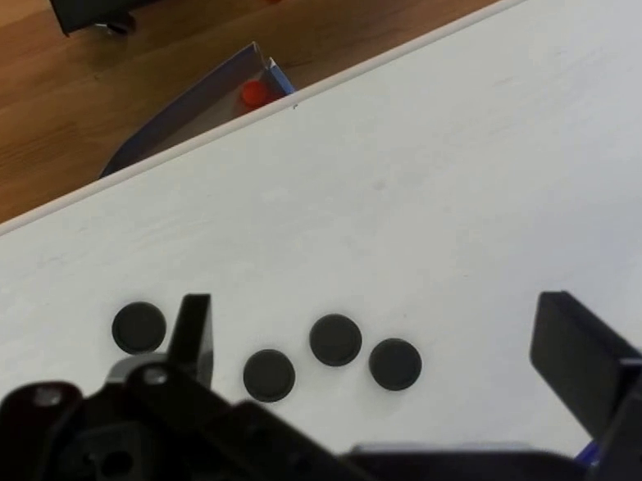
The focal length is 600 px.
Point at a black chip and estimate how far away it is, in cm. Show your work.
Pixel: (395, 364)
Opposite edges: (376, 345), (414, 383)
Size in the image = √((414 − 376)² + (383 − 345)²) = 54 px
Physical size ≈ 3.2 cm
Distance from the camera = focal length × physical size / size in the image = 600 × 3.2 / 54 = 35.6 cm
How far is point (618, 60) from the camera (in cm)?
35.8
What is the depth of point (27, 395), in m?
0.107
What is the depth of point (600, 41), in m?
0.357
